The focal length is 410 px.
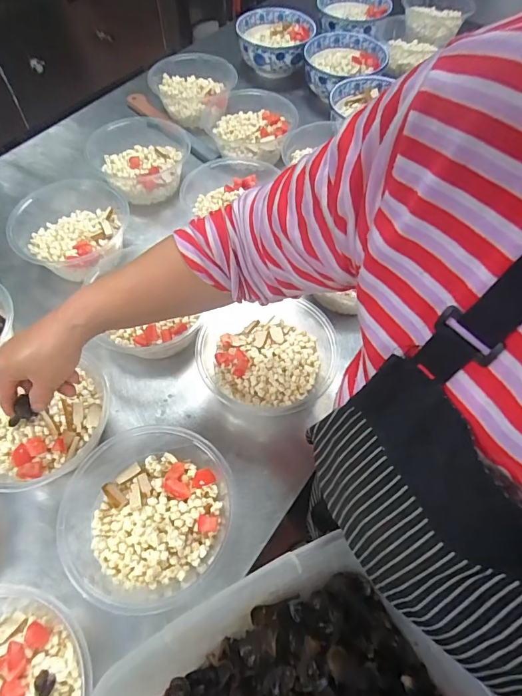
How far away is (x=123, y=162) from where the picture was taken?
71.0 centimetres

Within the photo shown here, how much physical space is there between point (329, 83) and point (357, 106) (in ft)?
0.258

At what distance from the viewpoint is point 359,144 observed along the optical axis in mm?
247

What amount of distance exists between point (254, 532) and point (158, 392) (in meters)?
0.212

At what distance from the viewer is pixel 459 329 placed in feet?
0.662

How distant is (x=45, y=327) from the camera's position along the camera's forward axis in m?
0.369

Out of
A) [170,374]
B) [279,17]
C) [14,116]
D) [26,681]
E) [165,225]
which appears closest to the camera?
[26,681]

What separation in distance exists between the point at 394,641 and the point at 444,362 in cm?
29.2

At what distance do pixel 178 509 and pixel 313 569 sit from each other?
0.494ft

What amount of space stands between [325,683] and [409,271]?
34.3 cm

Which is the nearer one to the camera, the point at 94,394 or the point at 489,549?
the point at 489,549

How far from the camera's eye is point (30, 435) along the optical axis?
0.465m

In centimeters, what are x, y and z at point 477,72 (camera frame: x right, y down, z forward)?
(9.8, -12.5, 18.7)

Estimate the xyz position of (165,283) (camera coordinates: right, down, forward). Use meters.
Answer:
(-0.087, -0.059, 0.377)

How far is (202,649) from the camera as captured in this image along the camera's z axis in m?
0.360

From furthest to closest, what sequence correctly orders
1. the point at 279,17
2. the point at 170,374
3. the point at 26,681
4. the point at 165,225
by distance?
the point at 279,17
the point at 165,225
the point at 170,374
the point at 26,681

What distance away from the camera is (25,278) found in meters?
0.648

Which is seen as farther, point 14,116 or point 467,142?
point 14,116

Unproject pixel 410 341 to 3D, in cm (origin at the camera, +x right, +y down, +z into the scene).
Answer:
(8.4, -0.4, 23.1)

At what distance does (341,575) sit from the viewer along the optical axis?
1.262 feet

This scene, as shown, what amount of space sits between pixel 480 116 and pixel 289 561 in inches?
13.27

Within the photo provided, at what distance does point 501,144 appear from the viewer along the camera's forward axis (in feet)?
0.598

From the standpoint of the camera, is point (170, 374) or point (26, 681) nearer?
point (26, 681)
